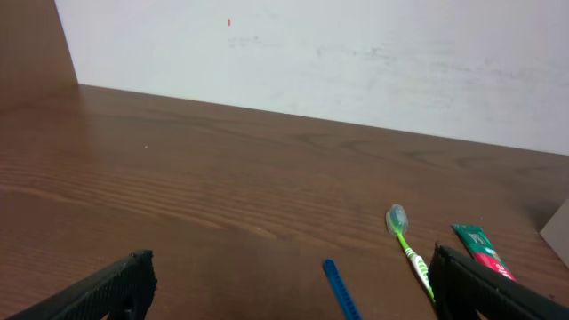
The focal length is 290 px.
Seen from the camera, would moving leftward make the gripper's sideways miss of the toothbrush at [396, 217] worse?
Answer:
Yes.
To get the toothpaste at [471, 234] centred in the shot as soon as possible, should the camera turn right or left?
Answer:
Right.
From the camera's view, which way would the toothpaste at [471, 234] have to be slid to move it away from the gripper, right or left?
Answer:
Right.
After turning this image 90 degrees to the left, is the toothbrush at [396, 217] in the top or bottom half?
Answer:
Top.
